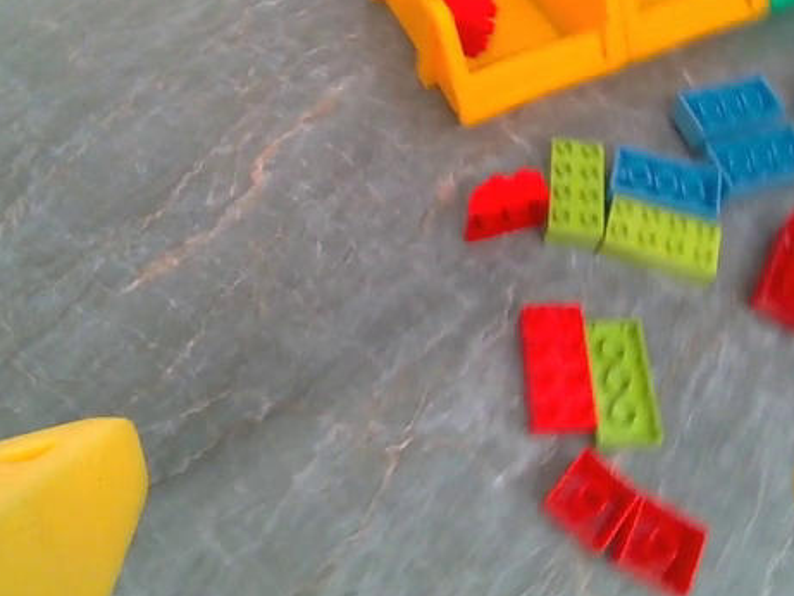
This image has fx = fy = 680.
Operator: If this photo were rotated 180 degrees, would the green lego at (x=627, y=405) end up right of centre?
Robot: no
Operator: With the gripper at the image centre, which of its sides is less likely to bump the long red lego at (x=555, y=329), left or right?
Robot: left
Operator: Picture this frame reflected across its horizontal center line. On which side of the small red lego at (x=505, y=204), right or left, does the green lego at (x=627, y=405) land?
Robot: right
Operator: If this photo were mirrored left to right, would the long red lego at (x=555, y=329) end up on the right half?
Robot: no
